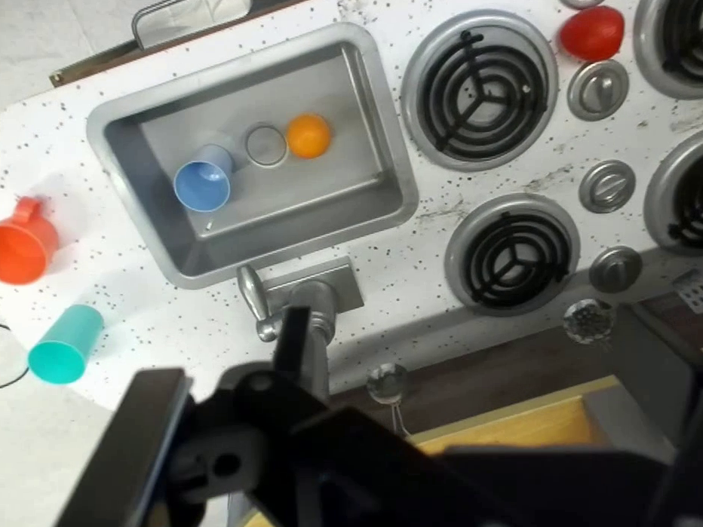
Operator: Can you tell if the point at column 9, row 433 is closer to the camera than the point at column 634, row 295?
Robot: no
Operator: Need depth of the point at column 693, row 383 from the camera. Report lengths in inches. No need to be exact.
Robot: 5 inches
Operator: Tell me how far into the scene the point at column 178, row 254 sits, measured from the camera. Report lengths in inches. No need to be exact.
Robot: 21 inches
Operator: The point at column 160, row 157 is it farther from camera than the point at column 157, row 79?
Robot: yes
